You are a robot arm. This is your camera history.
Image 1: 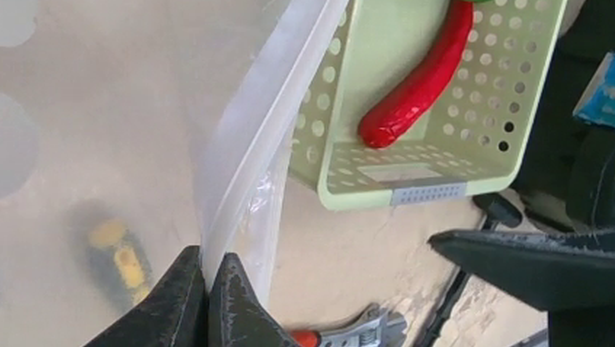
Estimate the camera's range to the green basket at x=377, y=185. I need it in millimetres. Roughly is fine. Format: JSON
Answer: {"result_mm": 394}
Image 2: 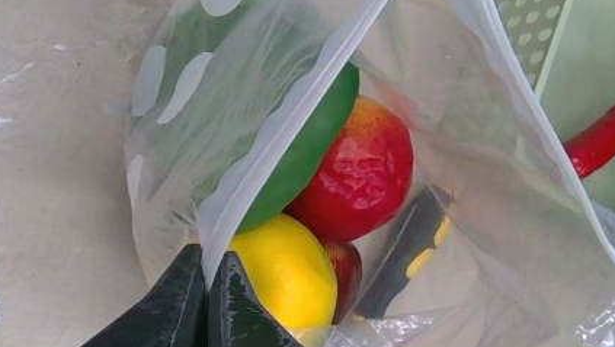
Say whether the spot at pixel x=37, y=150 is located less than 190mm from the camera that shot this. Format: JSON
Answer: {"result": false}
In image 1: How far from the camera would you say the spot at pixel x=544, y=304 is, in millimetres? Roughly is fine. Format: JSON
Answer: {"result_mm": 250}
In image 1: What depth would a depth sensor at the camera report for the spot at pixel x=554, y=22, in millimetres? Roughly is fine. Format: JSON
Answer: {"result_mm": 449}
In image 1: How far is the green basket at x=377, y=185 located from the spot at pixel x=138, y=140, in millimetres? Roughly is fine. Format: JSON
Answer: {"result_mm": 149}
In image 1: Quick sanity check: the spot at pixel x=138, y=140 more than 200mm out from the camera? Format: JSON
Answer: {"result": true}
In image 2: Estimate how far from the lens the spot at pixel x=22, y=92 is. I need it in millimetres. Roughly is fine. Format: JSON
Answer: {"result_mm": 313}
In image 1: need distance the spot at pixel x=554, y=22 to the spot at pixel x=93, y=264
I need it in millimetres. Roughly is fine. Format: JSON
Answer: {"result_mm": 346}
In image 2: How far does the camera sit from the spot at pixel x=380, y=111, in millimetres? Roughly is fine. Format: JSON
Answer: {"result_mm": 294}
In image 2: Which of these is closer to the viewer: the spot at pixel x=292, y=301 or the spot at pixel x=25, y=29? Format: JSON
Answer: {"result": "spot at pixel x=292, y=301"}
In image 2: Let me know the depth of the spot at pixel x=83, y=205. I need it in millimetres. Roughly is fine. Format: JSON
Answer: {"result_mm": 332}
